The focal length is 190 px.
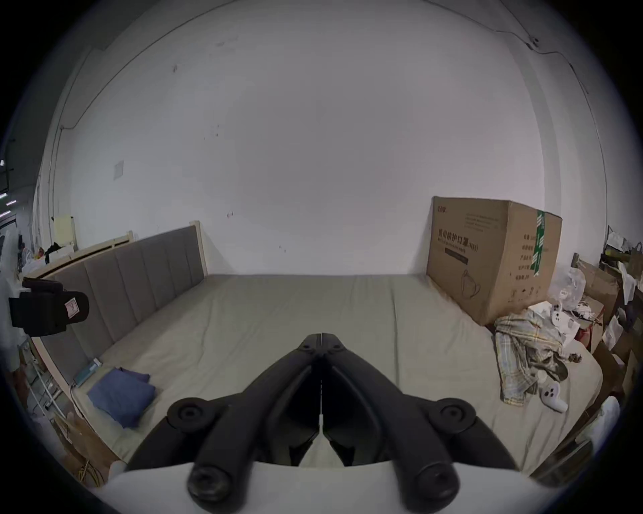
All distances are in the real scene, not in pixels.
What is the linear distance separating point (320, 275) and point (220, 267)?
27.22 inches

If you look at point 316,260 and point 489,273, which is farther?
point 316,260

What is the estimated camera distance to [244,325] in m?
0.66

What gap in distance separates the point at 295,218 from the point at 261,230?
22.3cm

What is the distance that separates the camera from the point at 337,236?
110.2 centimetres

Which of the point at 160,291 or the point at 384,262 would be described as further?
the point at 384,262

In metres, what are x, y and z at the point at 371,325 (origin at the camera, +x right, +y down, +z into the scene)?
(0.184, 0.251, 0.654)

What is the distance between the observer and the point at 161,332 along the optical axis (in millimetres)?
547

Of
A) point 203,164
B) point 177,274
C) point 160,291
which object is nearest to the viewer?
point 160,291

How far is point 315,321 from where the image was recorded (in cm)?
69.5

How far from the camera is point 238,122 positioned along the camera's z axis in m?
0.92

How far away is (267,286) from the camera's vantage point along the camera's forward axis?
100.3 centimetres

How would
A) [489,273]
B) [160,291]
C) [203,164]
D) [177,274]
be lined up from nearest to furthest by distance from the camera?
[489,273] → [160,291] → [177,274] → [203,164]

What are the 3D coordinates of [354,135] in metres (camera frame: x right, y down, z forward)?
(0.186, -0.692, 0.927)

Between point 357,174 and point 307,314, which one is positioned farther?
point 357,174

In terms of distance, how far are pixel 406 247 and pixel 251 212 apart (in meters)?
0.97

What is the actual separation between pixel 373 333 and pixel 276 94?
1361 millimetres

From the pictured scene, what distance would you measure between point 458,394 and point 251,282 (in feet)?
3.52

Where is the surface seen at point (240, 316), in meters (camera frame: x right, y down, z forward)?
(-0.333, 0.243, 0.714)

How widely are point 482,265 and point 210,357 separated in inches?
41.27

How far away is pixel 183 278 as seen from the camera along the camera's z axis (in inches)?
36.50

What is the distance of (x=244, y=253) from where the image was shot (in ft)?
3.79

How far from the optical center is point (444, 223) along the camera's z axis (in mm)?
901
